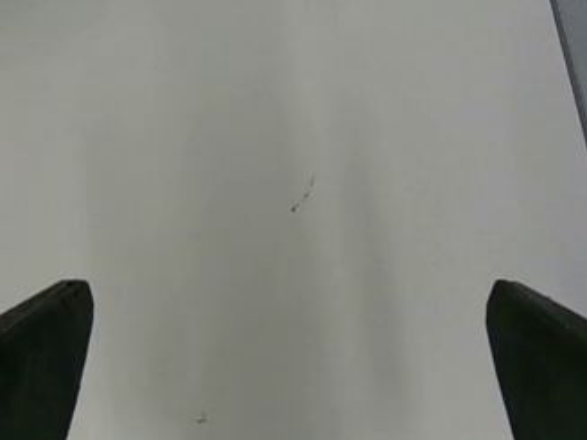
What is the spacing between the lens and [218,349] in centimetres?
36.7

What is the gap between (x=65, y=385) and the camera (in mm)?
136

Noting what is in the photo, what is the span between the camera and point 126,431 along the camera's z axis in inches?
13.91

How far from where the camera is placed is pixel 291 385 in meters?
0.366

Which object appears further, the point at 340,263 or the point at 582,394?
the point at 340,263

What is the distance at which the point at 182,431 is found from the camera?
0.356m

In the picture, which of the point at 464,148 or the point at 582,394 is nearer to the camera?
the point at 582,394

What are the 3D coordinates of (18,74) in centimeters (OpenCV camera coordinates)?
(-15.5, -8.2, 39.4)

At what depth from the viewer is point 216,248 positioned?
379 millimetres

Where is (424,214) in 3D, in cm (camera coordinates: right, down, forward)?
(7.3, -0.3, 39.4)

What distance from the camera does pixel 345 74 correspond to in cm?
41.0

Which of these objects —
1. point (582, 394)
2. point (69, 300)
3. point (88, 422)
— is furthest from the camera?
point (88, 422)

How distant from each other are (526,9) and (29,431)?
40.1cm

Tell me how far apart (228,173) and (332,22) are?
4.44 inches

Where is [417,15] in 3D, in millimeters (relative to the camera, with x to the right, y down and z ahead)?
(75, -124, 424)

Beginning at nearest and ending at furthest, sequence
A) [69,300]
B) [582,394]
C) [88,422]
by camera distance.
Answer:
[582,394], [69,300], [88,422]

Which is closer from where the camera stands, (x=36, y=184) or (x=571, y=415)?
(x=571, y=415)

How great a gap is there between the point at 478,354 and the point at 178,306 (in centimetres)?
16.2

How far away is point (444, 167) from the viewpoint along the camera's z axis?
0.401 meters

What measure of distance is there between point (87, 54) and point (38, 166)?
0.071 meters

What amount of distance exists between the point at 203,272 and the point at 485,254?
15.6 centimetres

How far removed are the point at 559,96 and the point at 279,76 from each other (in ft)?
0.552

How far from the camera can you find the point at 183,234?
0.380 meters
